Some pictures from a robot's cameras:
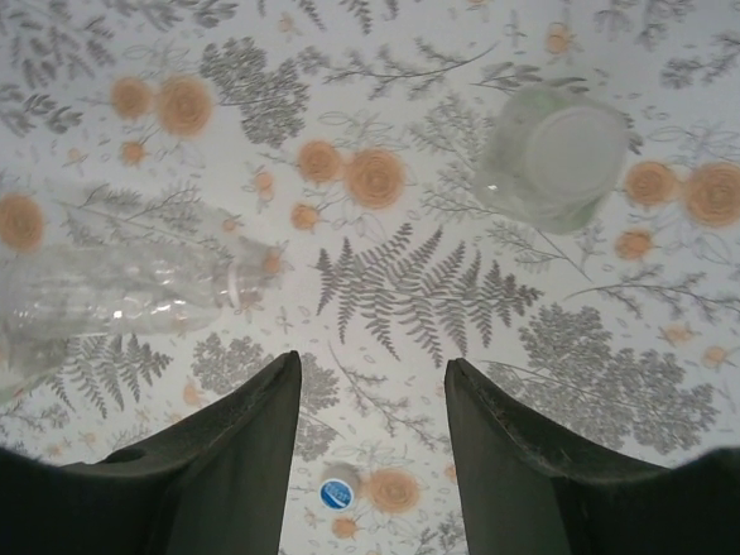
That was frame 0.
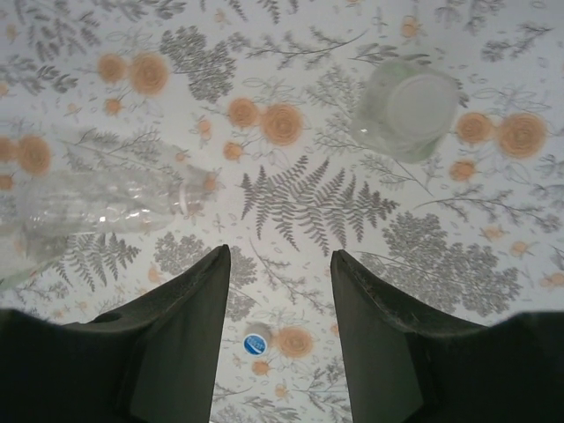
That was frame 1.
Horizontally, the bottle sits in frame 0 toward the left.
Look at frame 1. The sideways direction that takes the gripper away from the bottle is right.
